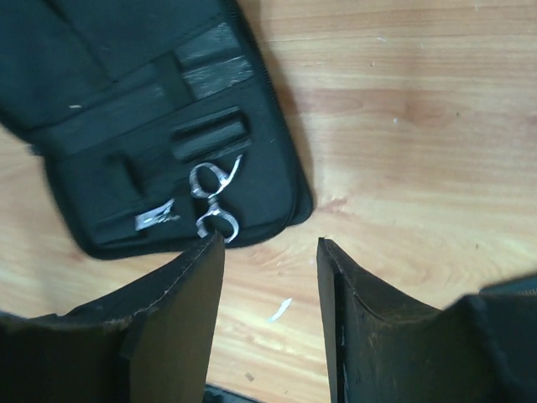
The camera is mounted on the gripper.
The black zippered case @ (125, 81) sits 15.6 centimetres from the gripper's fingertips.
